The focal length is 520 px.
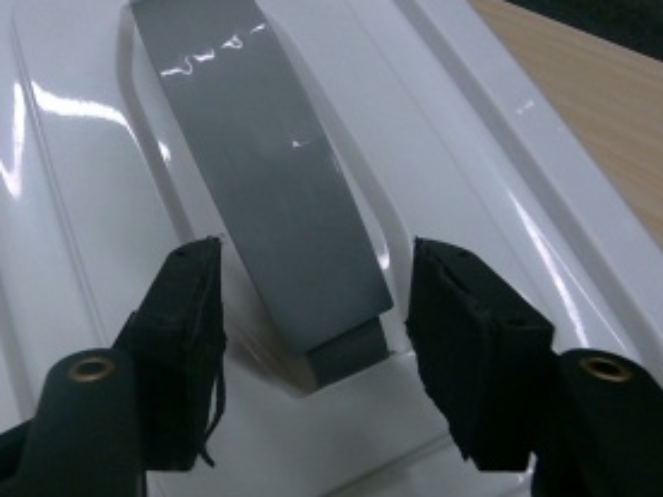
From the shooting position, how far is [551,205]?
0.275 meters

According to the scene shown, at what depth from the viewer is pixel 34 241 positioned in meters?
0.232

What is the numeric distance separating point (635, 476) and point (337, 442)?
18.1 cm

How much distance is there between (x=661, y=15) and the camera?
140.0 centimetres

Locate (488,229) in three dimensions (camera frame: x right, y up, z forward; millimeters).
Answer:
(78, 10, 273)

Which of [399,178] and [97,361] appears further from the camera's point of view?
[399,178]

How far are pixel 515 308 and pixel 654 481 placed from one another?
0.030 m

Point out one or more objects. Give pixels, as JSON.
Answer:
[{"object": "flat grey handle", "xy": [270, 183]}]

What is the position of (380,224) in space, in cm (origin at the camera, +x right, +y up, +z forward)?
(2.4, 1.2, 26.5)

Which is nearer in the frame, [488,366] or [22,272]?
[488,366]

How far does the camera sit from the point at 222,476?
0.212 metres

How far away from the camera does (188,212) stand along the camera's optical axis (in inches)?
9.92

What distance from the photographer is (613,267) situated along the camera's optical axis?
0.261 m

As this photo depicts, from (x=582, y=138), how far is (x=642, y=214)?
5.6 centimetres

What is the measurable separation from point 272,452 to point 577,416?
0.175 metres

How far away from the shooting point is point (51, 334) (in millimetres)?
219

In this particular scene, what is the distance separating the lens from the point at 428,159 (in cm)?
28.1

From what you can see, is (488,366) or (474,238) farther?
(474,238)
